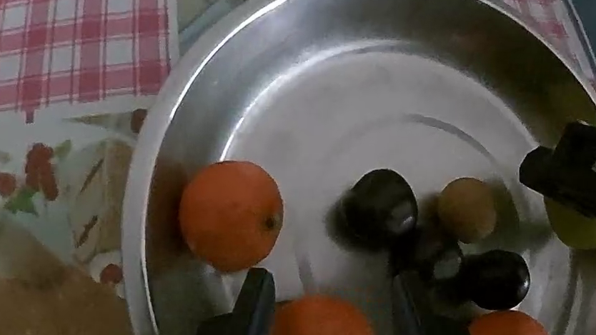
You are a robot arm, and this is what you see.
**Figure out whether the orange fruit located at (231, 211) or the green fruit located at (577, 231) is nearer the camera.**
the orange fruit

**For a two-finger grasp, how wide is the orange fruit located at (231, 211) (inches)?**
1.3in

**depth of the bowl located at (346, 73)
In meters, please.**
0.188m

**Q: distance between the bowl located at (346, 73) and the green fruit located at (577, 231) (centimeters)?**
12.1cm

